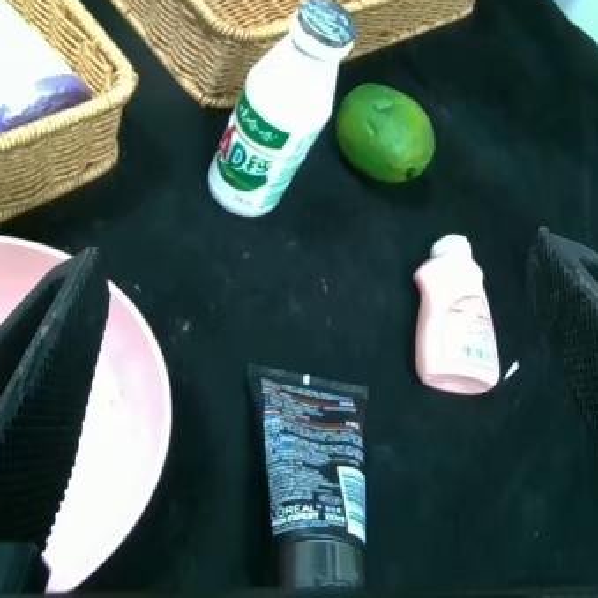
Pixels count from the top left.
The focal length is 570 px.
Operator: how wide the pale pink bottle at <455, 350> is? In cm, please. Number only.
Robot: 4.6
Operator: the depth at the tube at <311, 406>? In cm, please. Number only.
Robot: 31.9
